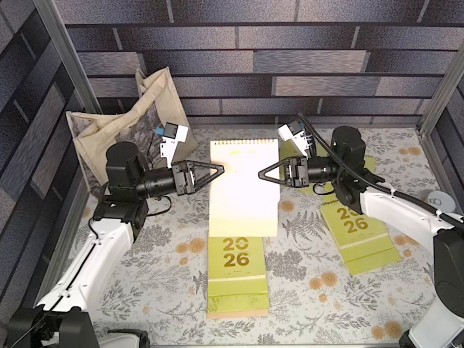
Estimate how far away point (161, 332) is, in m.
0.81
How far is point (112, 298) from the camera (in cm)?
85.5
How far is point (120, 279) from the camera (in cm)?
88.7
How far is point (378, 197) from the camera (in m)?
0.62
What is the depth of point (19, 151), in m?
0.83
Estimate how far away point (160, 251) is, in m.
0.94
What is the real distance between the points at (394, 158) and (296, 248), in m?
0.49
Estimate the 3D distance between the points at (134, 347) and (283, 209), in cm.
53.7
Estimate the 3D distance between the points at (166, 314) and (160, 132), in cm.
46.5
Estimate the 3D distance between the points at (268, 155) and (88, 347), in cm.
46.4
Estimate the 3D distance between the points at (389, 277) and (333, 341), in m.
0.23
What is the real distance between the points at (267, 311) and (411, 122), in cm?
88.1
